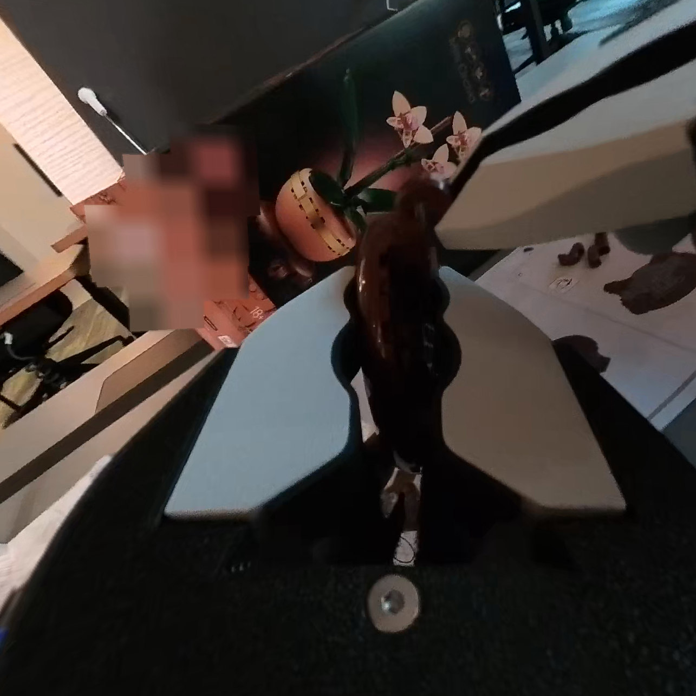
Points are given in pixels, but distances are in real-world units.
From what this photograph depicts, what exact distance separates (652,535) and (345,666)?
43 mm

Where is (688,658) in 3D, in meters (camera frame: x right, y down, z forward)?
(0.036, 0.032, 0.045)

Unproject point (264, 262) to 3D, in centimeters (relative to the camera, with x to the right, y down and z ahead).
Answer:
(-5.0, -5.8, 28.4)

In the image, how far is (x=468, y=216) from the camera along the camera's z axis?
0.303 feet

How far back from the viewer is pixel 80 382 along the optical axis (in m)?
0.637

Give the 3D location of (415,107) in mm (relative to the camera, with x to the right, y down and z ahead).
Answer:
(47, -162, 271)

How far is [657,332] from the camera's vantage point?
8.56 inches

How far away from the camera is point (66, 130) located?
1.074 ft

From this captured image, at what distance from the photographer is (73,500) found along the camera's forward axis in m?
0.395

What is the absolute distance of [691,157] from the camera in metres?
0.058

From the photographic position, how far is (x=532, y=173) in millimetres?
78

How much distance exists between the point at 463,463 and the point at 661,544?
0.092 feet

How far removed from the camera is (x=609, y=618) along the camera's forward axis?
49 millimetres

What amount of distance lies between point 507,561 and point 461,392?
3.1 cm

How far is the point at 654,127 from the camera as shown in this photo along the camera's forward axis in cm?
6.0
